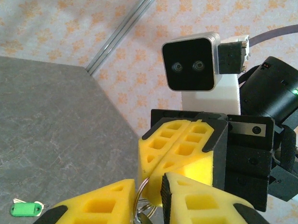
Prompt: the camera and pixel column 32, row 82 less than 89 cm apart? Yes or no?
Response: Yes.

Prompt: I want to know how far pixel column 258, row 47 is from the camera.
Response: Approximately 61.6 cm.

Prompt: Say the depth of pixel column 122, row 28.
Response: Approximately 77.6 cm.

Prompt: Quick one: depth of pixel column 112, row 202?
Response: Approximately 6.9 cm.

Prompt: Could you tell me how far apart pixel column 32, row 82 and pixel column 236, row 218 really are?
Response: Approximately 62.4 cm.

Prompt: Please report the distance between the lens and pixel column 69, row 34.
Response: Approximately 63.6 cm.

